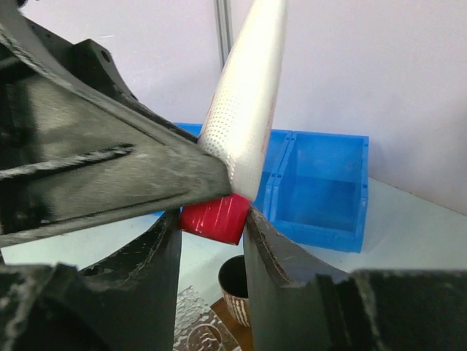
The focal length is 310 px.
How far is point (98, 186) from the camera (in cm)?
10.8
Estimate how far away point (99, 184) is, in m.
0.108
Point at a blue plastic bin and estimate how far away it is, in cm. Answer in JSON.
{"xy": [319, 199], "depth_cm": 65.9}
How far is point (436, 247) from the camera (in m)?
0.521
